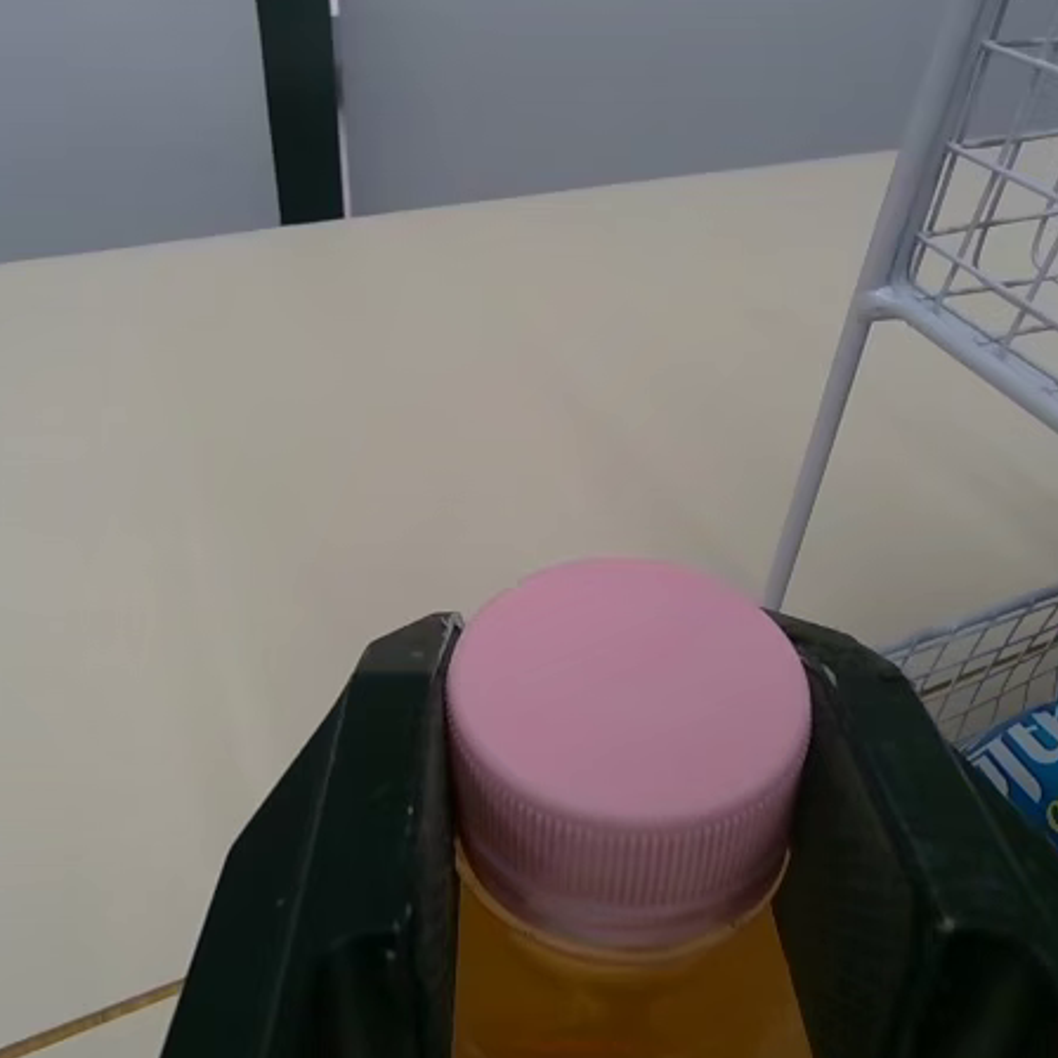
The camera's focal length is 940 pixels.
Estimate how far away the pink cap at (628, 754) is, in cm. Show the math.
Actual span ≈ 3.4 cm
Edges: (628, 560), (628, 945)
Apparent span = 945 − 560 = 385 px
Distance from the camera = focal length × actual span ÷ apparent span = 940 × 3.4 ÷ 385 = 8.3 cm
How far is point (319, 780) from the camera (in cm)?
6.8
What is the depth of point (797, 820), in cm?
7.8
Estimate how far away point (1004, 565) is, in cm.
31.9
